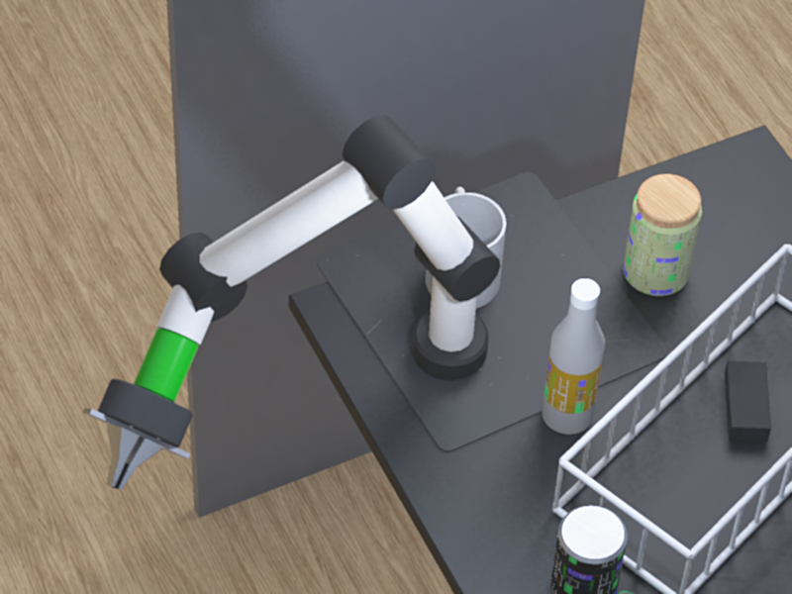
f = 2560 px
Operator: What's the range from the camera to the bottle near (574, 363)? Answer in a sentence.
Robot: The z-distance from the camera to the bottle near (574, 363) is 2.85 m.
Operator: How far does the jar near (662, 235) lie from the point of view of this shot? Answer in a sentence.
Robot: The jar near (662, 235) has a depth from the camera of 2.99 m.
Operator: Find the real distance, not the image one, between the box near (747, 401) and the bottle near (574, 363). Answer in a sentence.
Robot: The real-world distance between the box near (747, 401) and the bottle near (574, 363) is approximately 0.24 m.
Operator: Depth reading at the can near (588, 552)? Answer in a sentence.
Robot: Measured from the camera, the can near (588, 552) is 2.73 m away.
